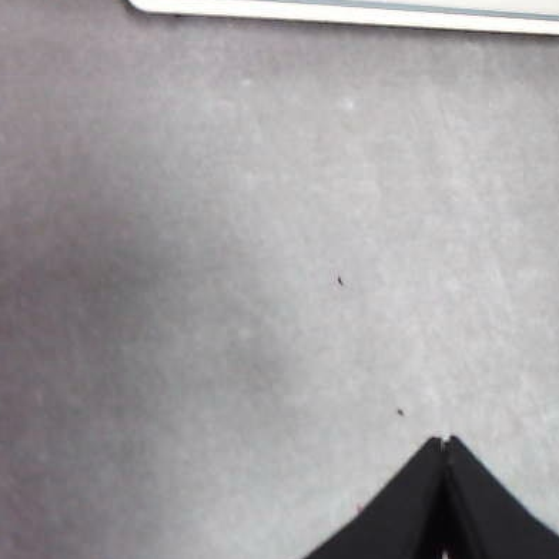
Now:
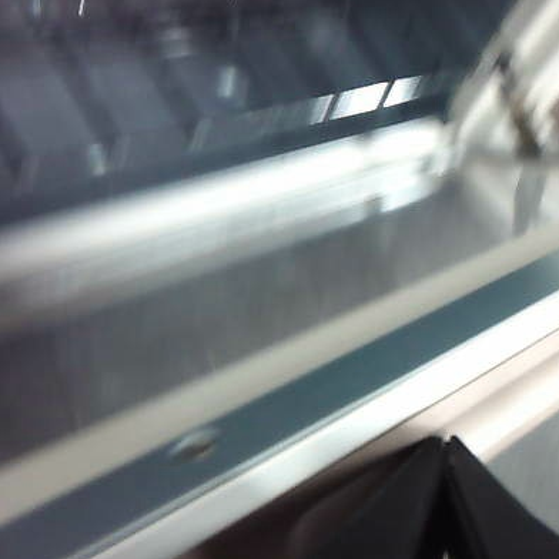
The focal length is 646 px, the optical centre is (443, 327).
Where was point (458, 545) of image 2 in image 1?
on the gripper
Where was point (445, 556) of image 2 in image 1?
on the gripper
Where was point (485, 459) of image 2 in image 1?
moved
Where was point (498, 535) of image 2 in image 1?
on the gripper
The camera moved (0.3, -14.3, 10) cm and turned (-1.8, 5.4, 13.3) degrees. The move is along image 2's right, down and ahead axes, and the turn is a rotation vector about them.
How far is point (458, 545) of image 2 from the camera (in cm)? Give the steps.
In image 1: it moves with the camera, so can't triangulate
Depth by eye: about 10.3 cm
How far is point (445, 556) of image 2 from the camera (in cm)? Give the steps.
In image 1: it moves with the camera, so can't triangulate
Depth by eye: about 11.9 cm
